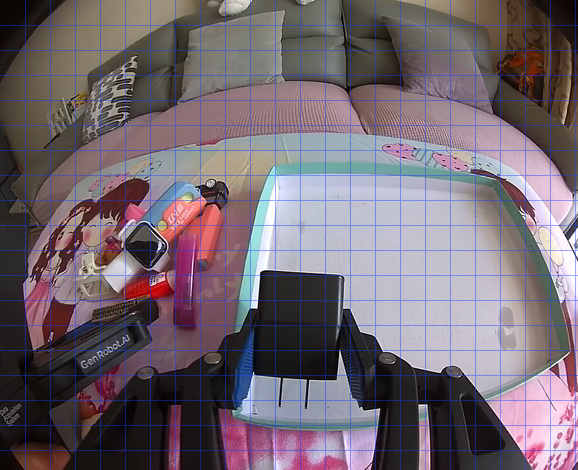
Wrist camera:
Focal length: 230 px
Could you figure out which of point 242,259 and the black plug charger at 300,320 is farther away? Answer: point 242,259
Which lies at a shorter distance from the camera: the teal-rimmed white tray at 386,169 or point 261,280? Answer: point 261,280
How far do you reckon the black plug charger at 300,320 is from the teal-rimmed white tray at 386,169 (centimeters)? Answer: 20.3 cm
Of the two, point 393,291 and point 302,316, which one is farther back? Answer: point 393,291
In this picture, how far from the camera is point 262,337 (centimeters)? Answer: 9.3 cm
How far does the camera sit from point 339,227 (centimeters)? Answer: 21.6 cm
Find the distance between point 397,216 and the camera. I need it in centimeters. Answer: 21.7 cm
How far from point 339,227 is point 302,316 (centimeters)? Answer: 13.4 cm
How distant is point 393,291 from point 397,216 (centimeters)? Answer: 8.6 cm
